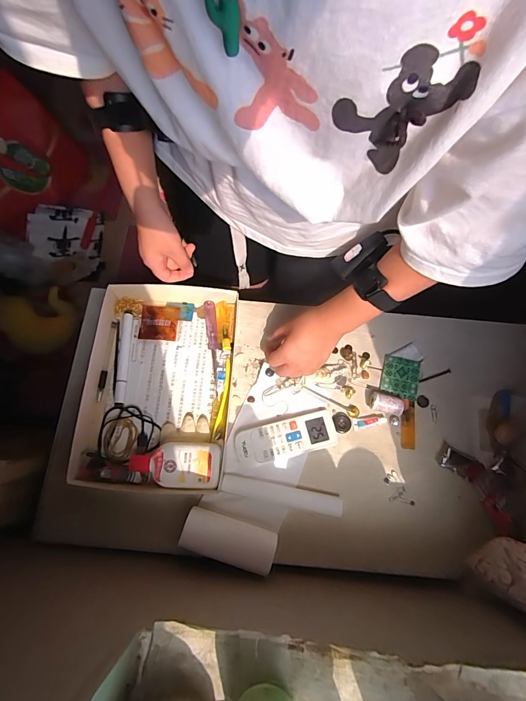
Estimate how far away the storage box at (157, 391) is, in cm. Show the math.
Opposite edges: (164, 284), (165, 489)
Actual size across the line of sight ≈ 31.9 cm
Apparent size = √((165 - 164)² + (489 - 284)²) = 205 px
Focal length ≈ 360 px
Depth = focal length × actual size / apparent size = 360 × 31.9 / 205 = 56.0 cm
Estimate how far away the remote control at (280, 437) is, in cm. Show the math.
Opposite edges: (235, 452), (334, 426)
Actual size across the line of sight ≈ 15.7 cm
Apparent size = √((334 - 235)² + (452 - 426)²) = 102 px
Depth = focal length × actual size / apparent size = 360 × 15.7 / 102 = 55.4 cm
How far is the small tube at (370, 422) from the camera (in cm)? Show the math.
Opposite edges: (352, 425), (387, 418)
Actual size across the line of sight ≈ 5.5 cm
Apparent size = √((387 - 352)² + (425 - 418)²) = 36 px
Depth = focal length × actual size / apparent size = 360 × 5.5 / 36 = 55.0 cm
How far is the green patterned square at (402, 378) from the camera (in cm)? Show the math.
Opposite edges: (404, 357), (395, 397)
Actual size across the line of sight ≈ 6.6 cm
Apparent size = √((404 - 395)² + (397 - 357)²) = 41 px
Depth = focal length × actual size / apparent size = 360 × 6.6 / 41 = 58.0 cm
